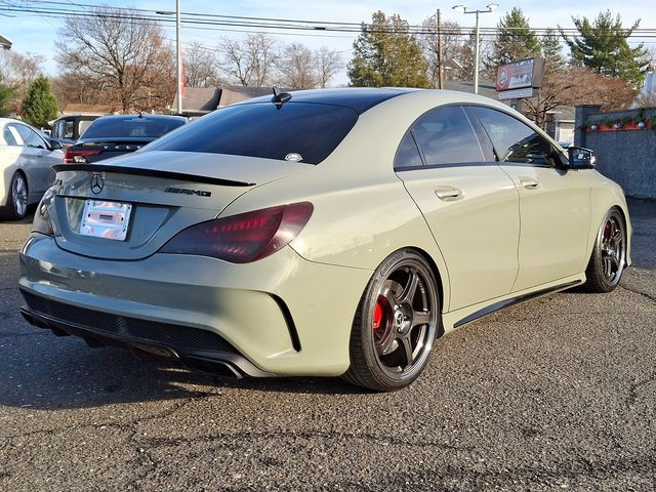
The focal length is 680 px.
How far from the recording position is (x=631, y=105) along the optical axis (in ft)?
135

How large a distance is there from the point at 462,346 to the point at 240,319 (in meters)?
1.91

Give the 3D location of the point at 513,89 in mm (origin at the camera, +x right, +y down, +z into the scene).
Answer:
(8487, -7170, 31156)

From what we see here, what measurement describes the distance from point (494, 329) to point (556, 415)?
1.44m

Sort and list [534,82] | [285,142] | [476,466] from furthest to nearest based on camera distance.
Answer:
1. [534,82]
2. [285,142]
3. [476,466]

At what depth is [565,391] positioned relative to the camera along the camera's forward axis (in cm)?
355

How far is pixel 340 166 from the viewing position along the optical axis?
10.9 feet

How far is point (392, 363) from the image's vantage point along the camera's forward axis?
3.60 metres

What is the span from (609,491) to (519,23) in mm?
71622

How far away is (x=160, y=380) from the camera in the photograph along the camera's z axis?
11.9 ft

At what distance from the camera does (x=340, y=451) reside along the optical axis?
9.33ft

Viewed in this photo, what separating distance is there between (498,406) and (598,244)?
250 centimetres

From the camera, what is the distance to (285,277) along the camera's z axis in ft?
9.39

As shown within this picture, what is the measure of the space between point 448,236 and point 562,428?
1.15 m

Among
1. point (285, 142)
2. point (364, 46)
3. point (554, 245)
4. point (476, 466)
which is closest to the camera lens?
point (476, 466)

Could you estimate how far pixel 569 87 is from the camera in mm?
41281

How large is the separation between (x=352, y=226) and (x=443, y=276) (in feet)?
2.60

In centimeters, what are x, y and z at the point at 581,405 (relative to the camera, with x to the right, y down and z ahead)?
(125, 79, 336)

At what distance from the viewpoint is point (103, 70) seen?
170 feet

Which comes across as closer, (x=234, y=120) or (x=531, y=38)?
(x=234, y=120)

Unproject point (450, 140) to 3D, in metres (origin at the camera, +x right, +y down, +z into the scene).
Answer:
(0.74, -0.64, 4.11)

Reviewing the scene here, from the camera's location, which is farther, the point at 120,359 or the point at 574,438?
the point at 120,359

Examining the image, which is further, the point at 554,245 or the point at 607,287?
the point at 607,287
